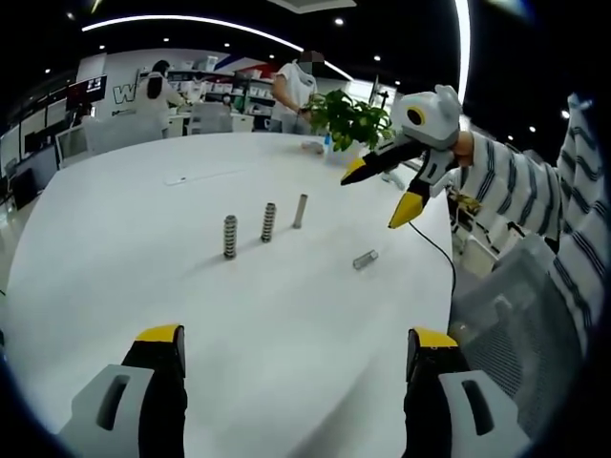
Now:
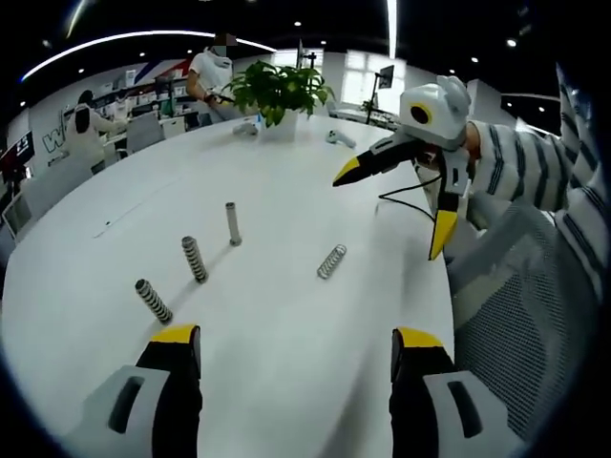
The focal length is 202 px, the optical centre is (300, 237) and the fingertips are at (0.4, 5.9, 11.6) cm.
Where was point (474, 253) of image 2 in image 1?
[477, 290]
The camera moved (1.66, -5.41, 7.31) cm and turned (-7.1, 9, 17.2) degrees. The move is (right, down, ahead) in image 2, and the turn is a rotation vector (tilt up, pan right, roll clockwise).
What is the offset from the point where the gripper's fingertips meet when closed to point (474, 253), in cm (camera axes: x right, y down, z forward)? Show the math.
In image 1: (477, 290)
Lens distortion: too large to triangulate
Estimated depth ≈ 21.1 cm
Right of the camera ≈ 25.0 cm
Down from the camera ≈ 2.2 cm
From the fingertips = (right, down, depth) − fingertips = (25.0, 2.2, 21.1) − (0.4, 5.9, 11.6) = (24.6, -3.7, 9.5) cm
Would the fingertips close on that exact spot? no
